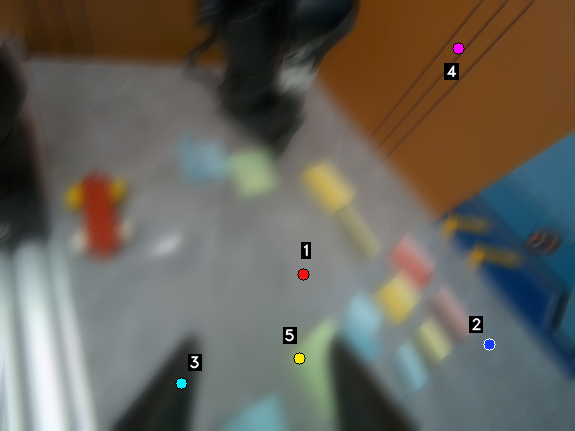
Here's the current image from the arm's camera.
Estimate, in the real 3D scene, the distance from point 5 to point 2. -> About 39.8 cm.
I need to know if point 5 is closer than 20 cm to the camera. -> No.
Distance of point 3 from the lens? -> About 7.4 cm.
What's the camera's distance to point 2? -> About 48.4 cm.
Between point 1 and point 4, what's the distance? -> About 56.3 cm.
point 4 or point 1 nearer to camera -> Point 1.
